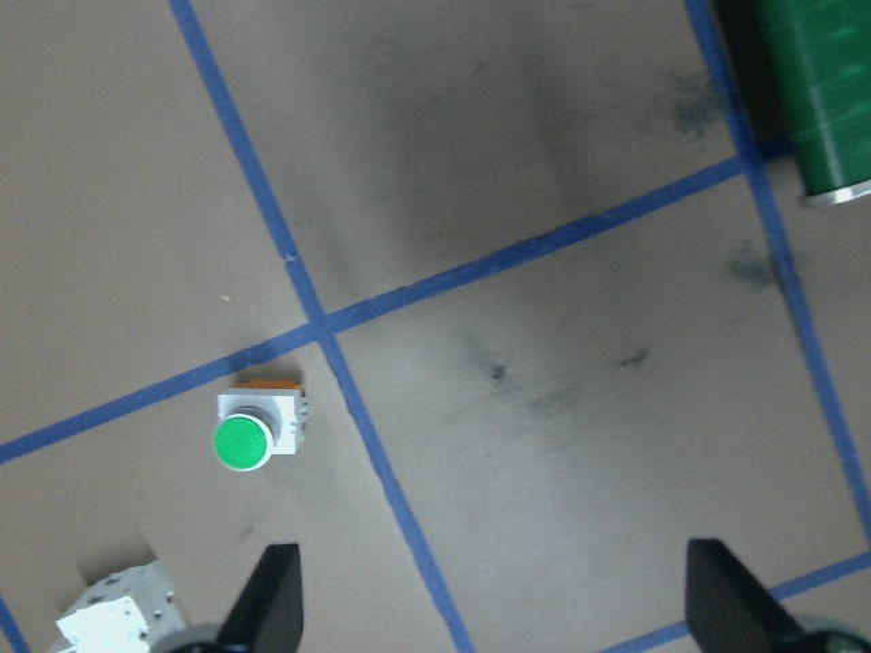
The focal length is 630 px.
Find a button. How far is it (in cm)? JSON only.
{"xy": [251, 431], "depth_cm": 30.7}
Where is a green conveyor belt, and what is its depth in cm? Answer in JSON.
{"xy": [825, 90], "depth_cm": 25.7}
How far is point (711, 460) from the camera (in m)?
0.352
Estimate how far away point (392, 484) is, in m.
0.353
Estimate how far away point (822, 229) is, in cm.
33.5
